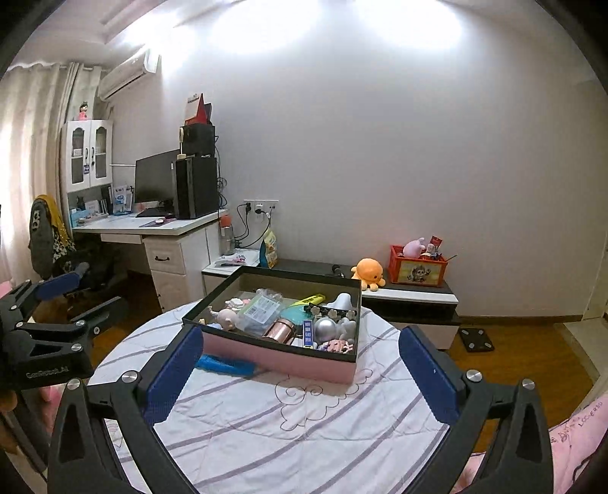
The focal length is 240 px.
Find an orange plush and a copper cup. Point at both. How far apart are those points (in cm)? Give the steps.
Orange plush: at (368, 270), depth ~ 118.0 cm
Copper cup: at (279, 330), depth ~ 34.7 cm
Difference across the image ~ 38.9 cm
Depth difference = 118.0 - 34.7 = 83.3 cm
Distance = sqrt(difference across the image**2 + depth difference**2) = sqrt(38.9**2 + 83.3**2) = 91.9 cm
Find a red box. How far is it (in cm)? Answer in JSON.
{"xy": [418, 268], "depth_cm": 119.1}
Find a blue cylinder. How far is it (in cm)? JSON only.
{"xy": [224, 365], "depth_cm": 31.1}
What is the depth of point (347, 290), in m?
0.493
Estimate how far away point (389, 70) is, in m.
1.000
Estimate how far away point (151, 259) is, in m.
1.171
